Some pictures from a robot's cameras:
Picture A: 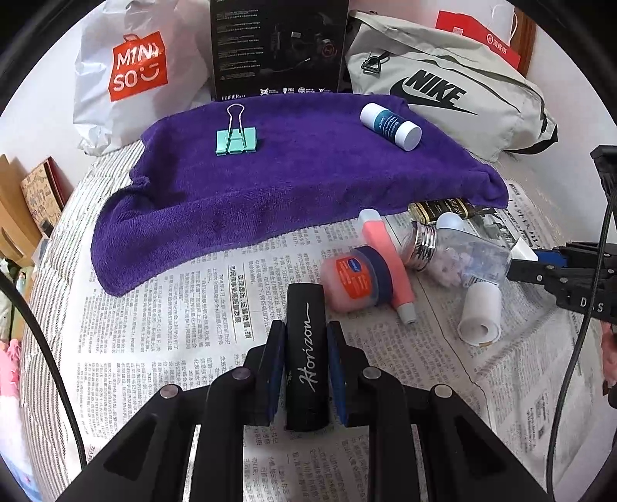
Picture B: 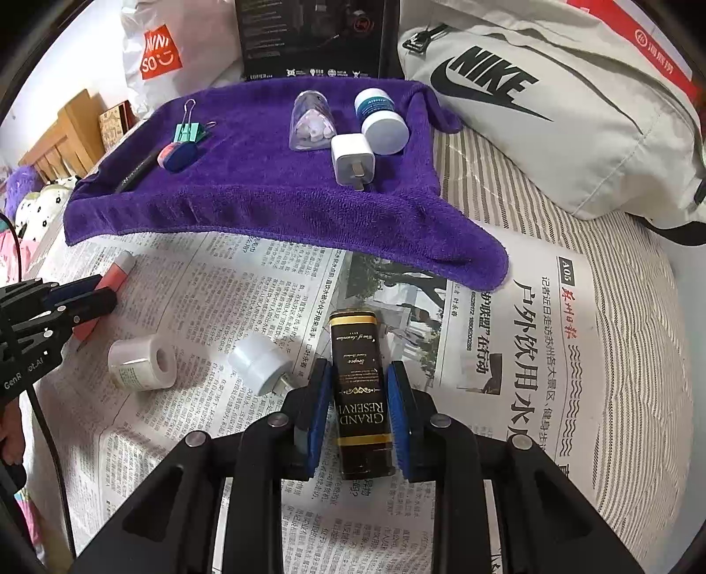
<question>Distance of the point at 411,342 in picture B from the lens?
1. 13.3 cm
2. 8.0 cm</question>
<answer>1</answer>
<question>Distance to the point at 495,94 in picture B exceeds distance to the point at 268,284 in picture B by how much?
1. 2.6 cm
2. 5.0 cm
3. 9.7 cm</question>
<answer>1</answer>
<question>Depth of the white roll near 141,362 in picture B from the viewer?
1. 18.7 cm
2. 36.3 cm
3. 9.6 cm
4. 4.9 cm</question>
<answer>3</answer>
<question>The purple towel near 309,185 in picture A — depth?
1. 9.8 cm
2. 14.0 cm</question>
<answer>2</answer>
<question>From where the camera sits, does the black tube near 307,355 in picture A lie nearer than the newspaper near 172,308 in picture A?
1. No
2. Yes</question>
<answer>2</answer>
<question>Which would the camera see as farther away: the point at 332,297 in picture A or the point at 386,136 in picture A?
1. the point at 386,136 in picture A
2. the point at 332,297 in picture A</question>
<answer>1</answer>
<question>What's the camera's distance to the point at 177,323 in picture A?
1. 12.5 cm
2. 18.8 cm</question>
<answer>1</answer>
